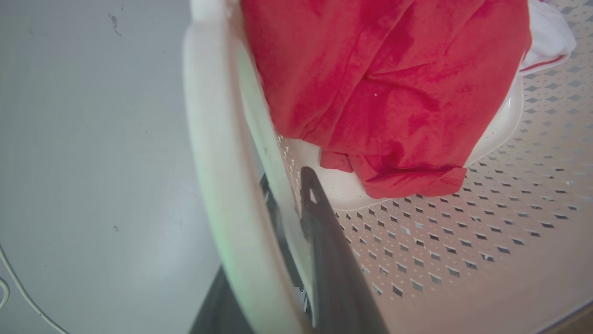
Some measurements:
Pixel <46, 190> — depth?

Pixel <46, 190> sits about 41.2 centimeters away.

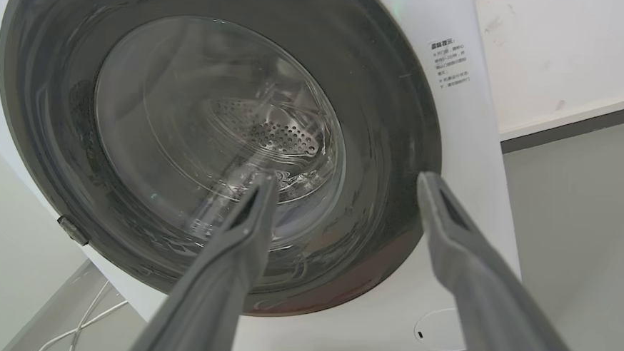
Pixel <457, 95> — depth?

Pixel <457, 95> sits about 35.0 centimeters away.

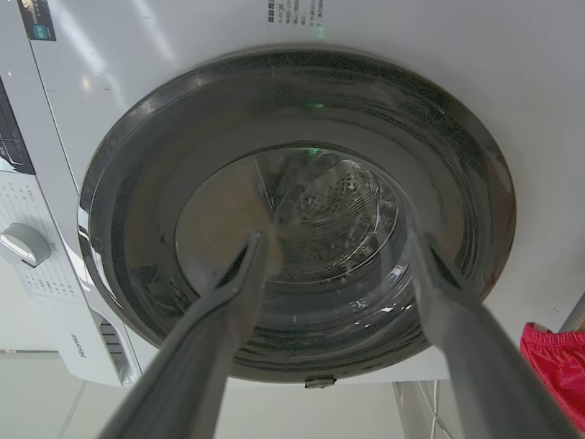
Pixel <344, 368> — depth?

Pixel <344, 368> sits about 56.2 centimeters away.

